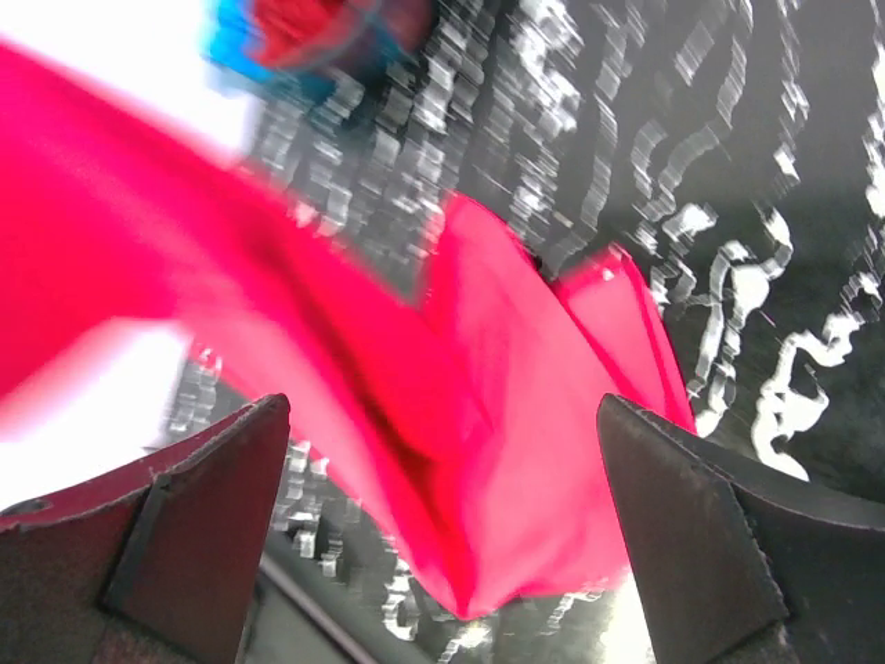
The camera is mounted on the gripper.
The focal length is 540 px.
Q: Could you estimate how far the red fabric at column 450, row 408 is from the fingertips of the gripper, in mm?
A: approx. 209 mm
